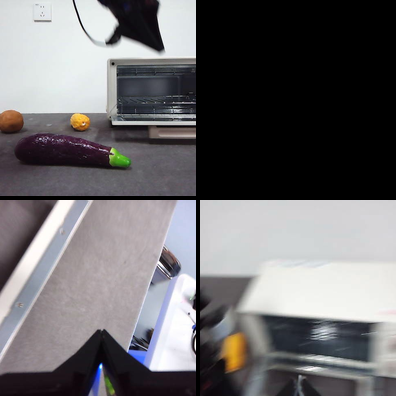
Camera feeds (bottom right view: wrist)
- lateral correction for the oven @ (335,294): right
